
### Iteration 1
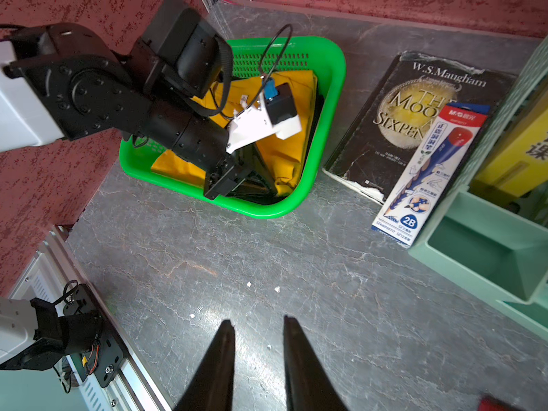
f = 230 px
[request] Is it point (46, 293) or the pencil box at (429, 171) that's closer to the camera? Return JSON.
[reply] {"answer": "pencil box at (429, 171)"}
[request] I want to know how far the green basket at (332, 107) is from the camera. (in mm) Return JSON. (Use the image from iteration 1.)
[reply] {"answer_mm": 327}
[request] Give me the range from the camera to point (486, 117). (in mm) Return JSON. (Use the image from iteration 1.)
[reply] {"answer_mm": 322}

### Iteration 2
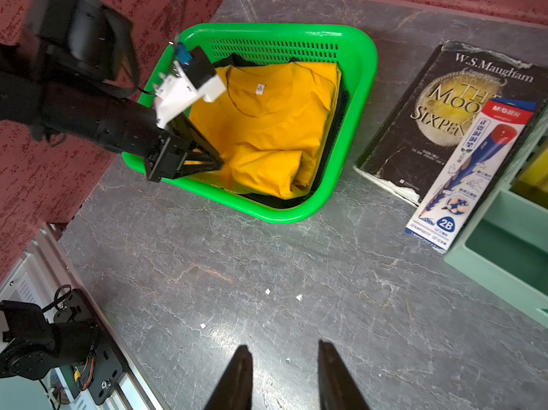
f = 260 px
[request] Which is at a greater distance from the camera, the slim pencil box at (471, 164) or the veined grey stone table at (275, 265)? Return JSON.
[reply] {"answer": "veined grey stone table"}
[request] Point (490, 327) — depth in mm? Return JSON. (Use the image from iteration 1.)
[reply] {"answer_mm": 285}
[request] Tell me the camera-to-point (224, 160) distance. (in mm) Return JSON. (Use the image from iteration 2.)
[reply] {"answer_mm": 442}
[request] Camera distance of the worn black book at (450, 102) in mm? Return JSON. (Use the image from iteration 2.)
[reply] {"answer_mm": 353}
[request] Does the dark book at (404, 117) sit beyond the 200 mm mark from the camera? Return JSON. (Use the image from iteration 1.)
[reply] {"answer": true}
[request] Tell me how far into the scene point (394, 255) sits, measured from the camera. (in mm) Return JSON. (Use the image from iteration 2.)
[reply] {"answer_mm": 335}
